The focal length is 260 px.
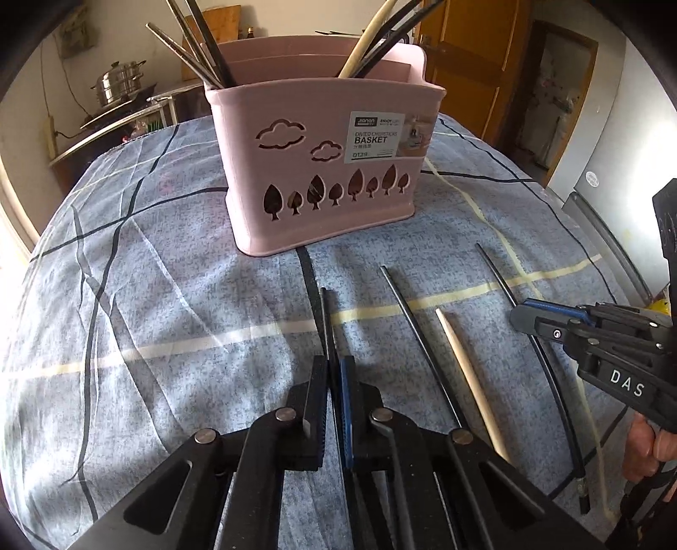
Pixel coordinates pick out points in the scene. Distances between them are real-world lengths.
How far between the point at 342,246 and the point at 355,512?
0.511 ft

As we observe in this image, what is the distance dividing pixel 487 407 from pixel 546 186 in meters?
2.989

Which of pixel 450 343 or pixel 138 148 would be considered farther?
pixel 138 148

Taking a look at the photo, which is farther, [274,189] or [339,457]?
[274,189]

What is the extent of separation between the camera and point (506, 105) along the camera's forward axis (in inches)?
42.53

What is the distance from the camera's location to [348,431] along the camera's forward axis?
0.075 meters

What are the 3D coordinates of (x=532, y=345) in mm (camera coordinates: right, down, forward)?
(135, 34, 138)

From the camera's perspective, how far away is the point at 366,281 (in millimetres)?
159

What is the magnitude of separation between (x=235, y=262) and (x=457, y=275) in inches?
5.90

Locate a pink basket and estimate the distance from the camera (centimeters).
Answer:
[321, 169], 14.0 centimeters

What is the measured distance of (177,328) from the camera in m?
0.130

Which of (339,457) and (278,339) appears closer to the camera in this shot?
(339,457)

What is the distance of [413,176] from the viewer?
6.88 inches

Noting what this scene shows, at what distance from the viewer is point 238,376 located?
0.392ft

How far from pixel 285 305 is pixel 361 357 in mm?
51

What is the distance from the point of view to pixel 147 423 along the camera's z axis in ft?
0.321

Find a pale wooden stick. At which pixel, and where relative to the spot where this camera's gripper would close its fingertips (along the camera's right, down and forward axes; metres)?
[471,380], offset (0.076, 0.012, -0.006)

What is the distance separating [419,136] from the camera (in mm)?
144

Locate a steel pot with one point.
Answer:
[118, 85]

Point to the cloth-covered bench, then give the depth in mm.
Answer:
[126, 262], 154 mm

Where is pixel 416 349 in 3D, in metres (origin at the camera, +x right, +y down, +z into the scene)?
(0.045, 0.029, 0.136)
